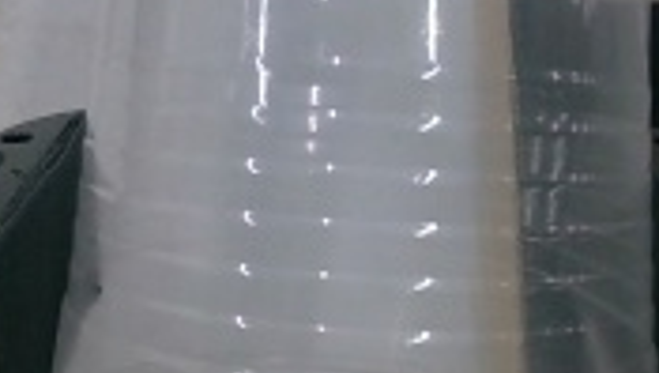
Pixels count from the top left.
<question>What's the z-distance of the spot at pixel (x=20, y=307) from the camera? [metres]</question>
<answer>Estimated at 0.078 metres.</answer>
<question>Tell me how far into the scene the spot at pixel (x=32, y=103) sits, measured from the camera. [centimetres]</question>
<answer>Roughly 22.1 centimetres from the viewpoint.</answer>
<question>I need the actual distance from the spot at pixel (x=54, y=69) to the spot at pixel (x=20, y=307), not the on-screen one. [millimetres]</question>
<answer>Straight line: 162 millimetres.</answer>
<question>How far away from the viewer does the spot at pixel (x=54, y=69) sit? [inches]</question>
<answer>About 8.9 inches.</answer>
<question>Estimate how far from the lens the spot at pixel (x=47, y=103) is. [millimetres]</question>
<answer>Somewhere near 222 millimetres.</answer>
